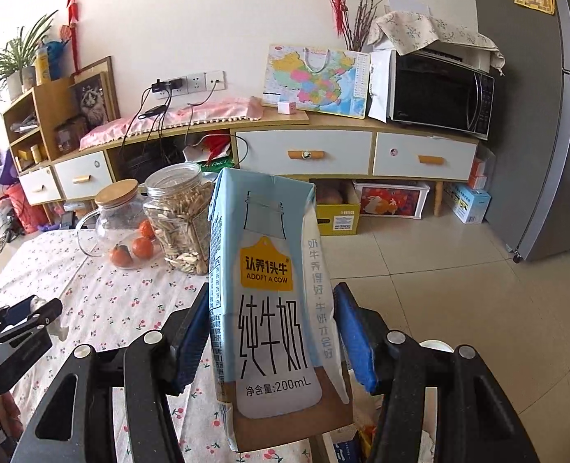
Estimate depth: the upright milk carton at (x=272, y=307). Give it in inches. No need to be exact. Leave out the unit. 4
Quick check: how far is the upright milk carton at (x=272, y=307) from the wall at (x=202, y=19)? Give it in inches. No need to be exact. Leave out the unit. 47
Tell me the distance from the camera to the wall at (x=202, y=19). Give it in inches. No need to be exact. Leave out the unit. 30
